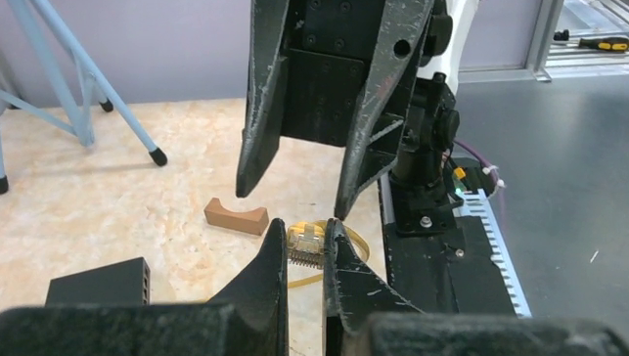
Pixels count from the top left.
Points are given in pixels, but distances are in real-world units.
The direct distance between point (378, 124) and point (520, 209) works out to 384mm.
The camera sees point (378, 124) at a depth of 202mm.
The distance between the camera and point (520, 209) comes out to 511mm.
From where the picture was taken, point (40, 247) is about 525mm away.
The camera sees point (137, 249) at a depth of 511mm.
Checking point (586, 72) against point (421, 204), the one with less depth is point (421, 204).
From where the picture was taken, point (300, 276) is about 94mm away.
